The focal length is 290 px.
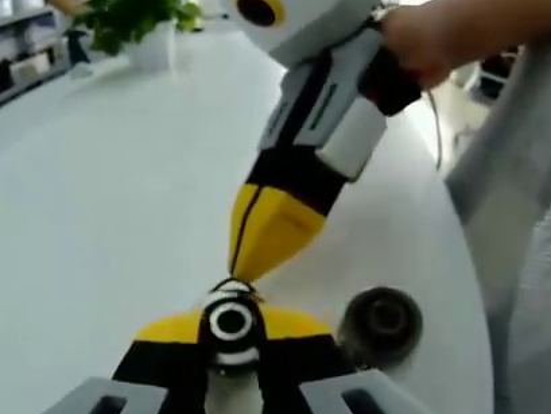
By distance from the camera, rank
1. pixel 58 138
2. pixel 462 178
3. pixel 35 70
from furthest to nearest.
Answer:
pixel 35 70 > pixel 58 138 > pixel 462 178

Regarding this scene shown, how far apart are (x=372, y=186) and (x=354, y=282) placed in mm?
102

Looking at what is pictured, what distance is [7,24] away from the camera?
112.2cm

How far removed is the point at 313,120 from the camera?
4.95 inches

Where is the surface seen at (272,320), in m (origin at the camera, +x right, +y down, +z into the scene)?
(0.000, 0.044, 0.105)

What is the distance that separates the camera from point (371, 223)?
0.203m

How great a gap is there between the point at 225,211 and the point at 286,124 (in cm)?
8.8

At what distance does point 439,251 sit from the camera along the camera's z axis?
178 millimetres

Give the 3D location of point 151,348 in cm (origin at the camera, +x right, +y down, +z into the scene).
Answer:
(-3.5, 4.4, 7.4)

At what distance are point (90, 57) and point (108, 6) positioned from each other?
0.780 m

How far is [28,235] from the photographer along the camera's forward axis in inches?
7.05

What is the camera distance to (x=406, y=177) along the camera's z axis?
9.71 inches

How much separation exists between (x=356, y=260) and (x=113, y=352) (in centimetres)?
15.1

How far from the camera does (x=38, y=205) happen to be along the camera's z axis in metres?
0.211

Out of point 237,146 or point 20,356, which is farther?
point 237,146

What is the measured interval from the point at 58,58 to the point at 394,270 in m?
3.041

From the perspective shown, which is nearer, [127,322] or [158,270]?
[127,322]

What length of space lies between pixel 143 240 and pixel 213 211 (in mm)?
57

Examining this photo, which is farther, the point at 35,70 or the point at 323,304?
the point at 35,70

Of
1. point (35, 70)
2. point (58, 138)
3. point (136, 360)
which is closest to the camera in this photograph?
point (136, 360)

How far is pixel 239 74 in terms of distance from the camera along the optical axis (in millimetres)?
539

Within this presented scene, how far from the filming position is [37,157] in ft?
0.960

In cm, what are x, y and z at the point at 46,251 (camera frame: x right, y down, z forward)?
(-17.4, 4.0, 16.9)
